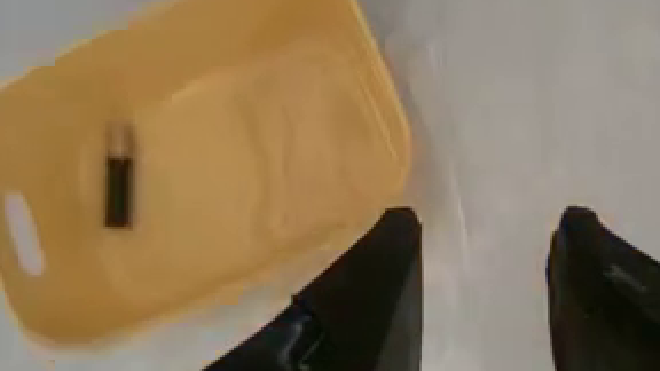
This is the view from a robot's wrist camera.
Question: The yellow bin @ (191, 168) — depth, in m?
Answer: I'd estimate 0.321 m.

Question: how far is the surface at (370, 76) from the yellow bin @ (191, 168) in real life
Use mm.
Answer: Somewhere around 86 mm.

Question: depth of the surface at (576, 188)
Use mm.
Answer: It's about 286 mm away.

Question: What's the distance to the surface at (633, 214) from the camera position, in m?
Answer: 0.280 m, roughly.

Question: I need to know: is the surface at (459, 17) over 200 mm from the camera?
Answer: Yep

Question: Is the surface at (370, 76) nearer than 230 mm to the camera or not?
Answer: Nope

